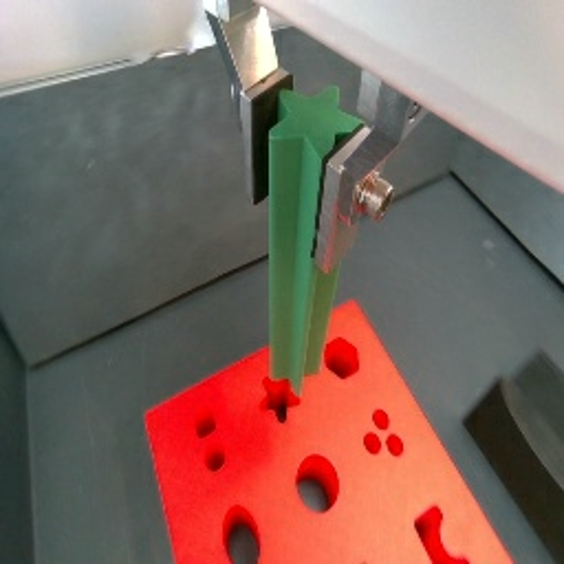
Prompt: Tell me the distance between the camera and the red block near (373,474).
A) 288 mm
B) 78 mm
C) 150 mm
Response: A

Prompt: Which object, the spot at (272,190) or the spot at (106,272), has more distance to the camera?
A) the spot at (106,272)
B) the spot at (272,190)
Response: A

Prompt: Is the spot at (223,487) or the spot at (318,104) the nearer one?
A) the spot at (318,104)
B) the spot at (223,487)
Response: A

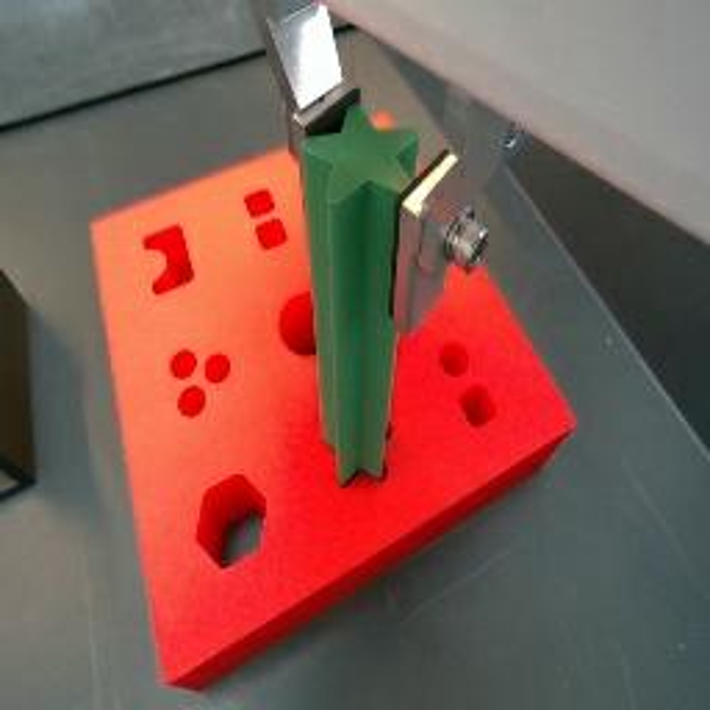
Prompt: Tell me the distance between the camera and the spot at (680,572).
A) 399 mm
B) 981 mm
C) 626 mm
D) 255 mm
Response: D

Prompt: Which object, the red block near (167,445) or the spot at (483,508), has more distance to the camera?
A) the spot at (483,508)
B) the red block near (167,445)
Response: A

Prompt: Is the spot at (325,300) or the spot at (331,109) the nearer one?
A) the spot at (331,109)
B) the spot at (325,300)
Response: A

